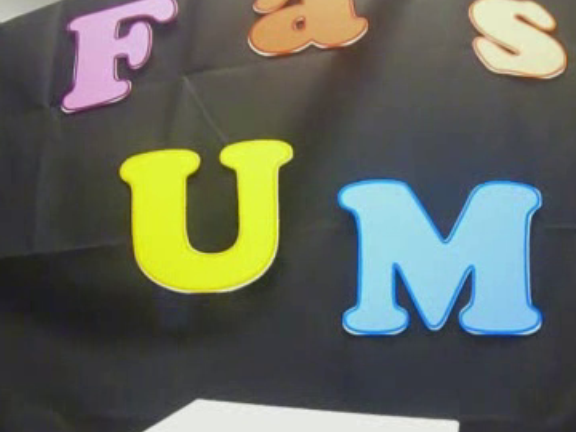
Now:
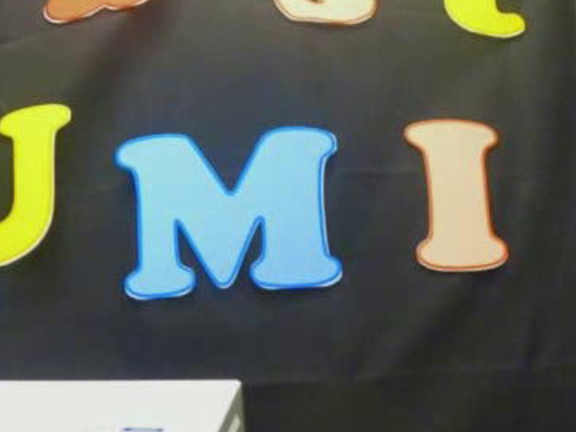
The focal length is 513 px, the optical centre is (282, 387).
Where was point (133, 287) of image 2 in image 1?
[350, 322]
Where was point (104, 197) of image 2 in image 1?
[324, 235]
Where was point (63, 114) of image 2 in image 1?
[285, 151]
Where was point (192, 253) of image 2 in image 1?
[408, 295]
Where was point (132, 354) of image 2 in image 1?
[342, 384]
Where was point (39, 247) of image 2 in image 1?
[262, 277]
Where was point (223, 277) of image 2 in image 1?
[434, 320]
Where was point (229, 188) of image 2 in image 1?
[444, 236]
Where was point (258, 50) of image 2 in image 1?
[462, 99]
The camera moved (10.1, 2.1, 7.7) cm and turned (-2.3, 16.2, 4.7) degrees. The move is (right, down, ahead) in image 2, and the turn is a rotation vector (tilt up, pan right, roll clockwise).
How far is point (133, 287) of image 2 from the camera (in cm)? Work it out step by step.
In image 1: (350, 322)
Lens distortion: too large to triangulate
Estimated depth ~ 78.0 cm
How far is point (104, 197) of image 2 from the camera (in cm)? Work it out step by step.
In image 1: (324, 235)
Lens distortion: too large to triangulate
Estimated depth ~ 73.8 cm
